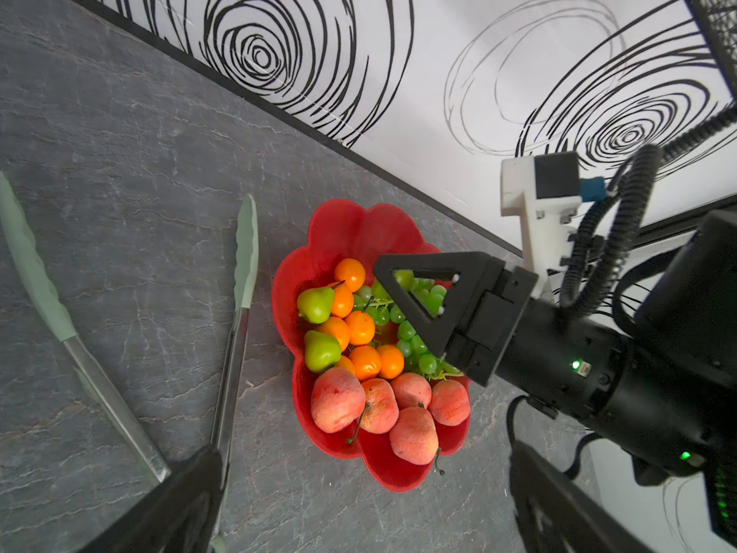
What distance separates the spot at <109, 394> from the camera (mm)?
The spot at <109, 394> sits about 176 millimetres away.
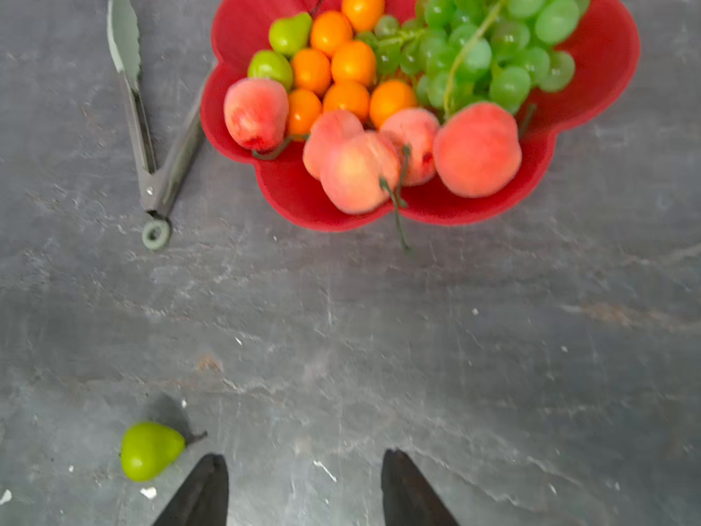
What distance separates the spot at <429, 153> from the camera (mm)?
The spot at <429, 153> sits about 210 millimetres away.
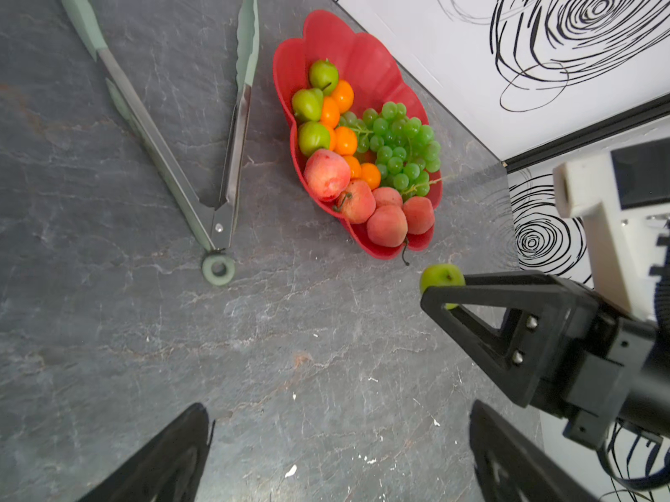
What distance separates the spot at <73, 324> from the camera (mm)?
The spot at <73, 324> sits about 169 millimetres away.
